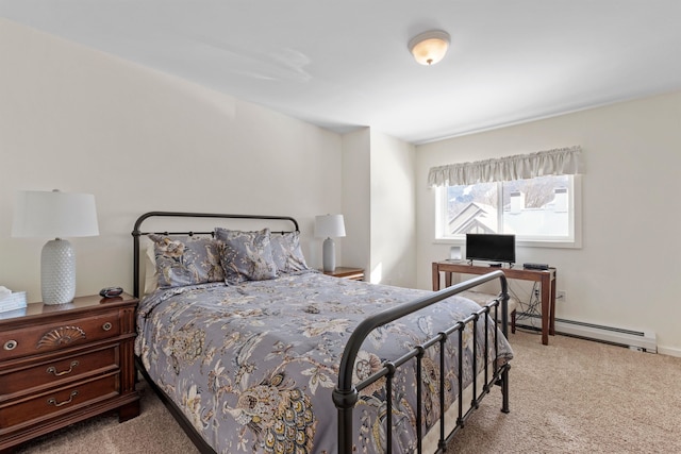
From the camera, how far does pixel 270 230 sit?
3346 mm

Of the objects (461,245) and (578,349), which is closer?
(578,349)

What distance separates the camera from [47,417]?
166cm

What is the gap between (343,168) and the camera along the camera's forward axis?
414 centimetres

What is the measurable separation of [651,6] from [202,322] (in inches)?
117

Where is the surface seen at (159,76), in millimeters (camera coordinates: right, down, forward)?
(-1478, -1231, 2592)

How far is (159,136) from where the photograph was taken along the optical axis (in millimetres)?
2584

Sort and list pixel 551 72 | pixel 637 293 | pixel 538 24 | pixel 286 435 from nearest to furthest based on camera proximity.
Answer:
pixel 286 435, pixel 538 24, pixel 551 72, pixel 637 293

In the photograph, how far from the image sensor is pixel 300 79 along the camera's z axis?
267cm

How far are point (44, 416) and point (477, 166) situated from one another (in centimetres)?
439

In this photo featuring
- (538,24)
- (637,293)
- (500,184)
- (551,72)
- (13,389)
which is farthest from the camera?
(500,184)

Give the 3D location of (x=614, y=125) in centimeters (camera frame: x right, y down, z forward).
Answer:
(273, -101, 317)

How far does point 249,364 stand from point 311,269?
1.95 meters

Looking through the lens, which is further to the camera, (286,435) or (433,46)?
(433,46)

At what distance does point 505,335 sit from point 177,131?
2.96m

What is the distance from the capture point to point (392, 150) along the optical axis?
4242 mm

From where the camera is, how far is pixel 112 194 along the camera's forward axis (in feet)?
7.72

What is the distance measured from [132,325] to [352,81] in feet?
7.97

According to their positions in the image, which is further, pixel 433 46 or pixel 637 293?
pixel 637 293

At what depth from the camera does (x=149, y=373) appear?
73.8 inches

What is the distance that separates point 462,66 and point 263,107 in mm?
1931

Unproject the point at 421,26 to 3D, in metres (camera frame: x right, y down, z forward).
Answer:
(0.50, -1.24, 1.97)

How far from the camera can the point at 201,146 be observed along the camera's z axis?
9.32 feet
